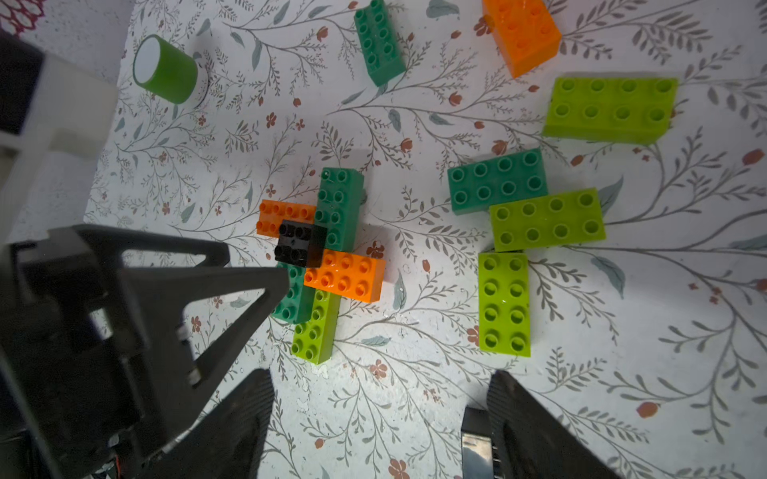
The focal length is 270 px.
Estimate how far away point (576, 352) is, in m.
0.181
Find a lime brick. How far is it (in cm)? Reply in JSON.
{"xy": [552, 220], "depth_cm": 17.6}
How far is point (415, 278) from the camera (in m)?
0.229
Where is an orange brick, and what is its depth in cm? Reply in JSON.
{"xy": [350, 275], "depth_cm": 21.1}
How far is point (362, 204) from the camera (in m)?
0.256
